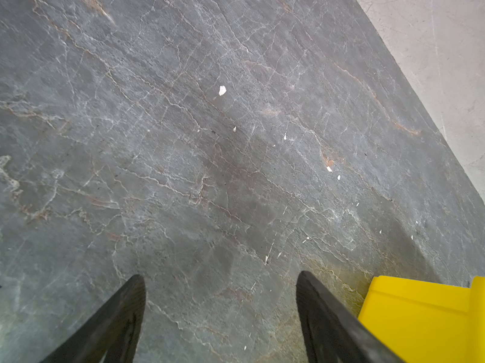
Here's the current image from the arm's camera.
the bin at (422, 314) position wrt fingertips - Right 14.3 cm, then down 6.2 cm, then forward 2.4 cm
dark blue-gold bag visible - No
